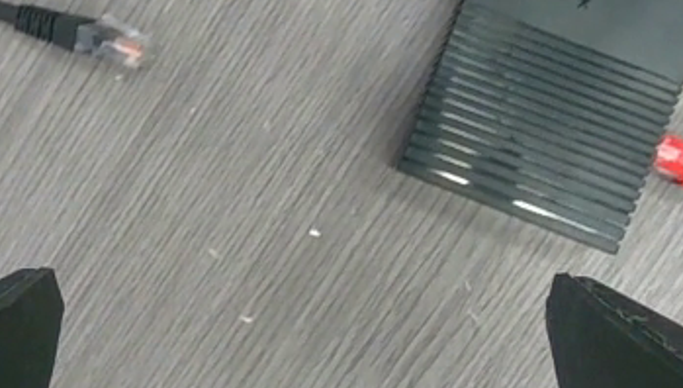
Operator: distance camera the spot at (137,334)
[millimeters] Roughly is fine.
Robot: 267 millimetres
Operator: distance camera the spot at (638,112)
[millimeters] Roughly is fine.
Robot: 232 millimetres
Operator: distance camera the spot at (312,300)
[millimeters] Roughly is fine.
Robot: 264 millimetres
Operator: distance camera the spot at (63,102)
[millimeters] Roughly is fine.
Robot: 265 millimetres
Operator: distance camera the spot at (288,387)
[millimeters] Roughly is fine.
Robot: 266 millimetres
